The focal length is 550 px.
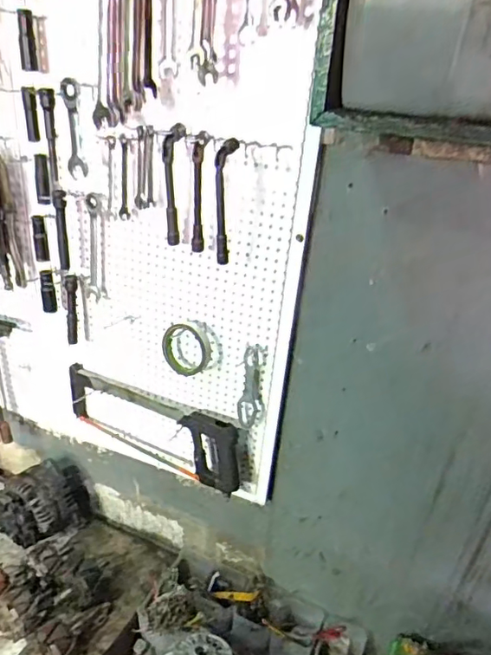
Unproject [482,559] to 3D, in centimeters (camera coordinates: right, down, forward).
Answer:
(40.6, 40.0, 92.3)

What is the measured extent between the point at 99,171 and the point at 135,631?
0.893 metres

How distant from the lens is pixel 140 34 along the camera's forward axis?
785 mm

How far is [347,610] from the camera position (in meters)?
1.075

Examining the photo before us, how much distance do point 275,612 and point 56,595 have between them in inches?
18.65

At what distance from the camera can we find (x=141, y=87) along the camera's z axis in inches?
32.15

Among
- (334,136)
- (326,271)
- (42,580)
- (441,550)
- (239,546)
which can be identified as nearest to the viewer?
(334,136)

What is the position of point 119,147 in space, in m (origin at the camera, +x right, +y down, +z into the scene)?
(-0.194, -0.268, 0.873)

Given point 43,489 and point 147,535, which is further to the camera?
point 147,535

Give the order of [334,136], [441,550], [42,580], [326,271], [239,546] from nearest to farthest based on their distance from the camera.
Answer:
[334,136] → [326,271] → [441,550] → [42,580] → [239,546]

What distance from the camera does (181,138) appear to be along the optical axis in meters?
0.816

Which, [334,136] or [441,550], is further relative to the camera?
[441,550]

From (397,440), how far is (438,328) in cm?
20.4

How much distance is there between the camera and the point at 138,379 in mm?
1076

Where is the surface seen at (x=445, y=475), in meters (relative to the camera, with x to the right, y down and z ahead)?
(0.324, 0.243, 0.891)

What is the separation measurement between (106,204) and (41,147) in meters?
0.141

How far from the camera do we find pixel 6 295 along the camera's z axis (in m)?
1.119

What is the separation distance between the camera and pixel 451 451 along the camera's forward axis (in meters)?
0.872

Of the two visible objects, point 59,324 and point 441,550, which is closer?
point 441,550

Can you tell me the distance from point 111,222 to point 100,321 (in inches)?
8.02

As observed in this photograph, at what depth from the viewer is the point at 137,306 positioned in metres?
1.011

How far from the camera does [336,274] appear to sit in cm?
85.3

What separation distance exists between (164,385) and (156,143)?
0.432 m
